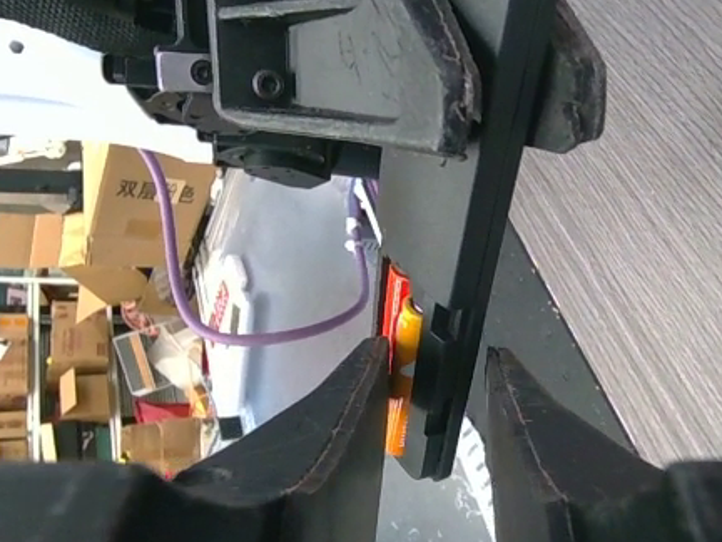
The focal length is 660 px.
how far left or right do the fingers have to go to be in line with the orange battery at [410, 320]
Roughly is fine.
5 millimeters left
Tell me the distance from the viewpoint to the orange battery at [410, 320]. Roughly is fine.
About 136 millimeters
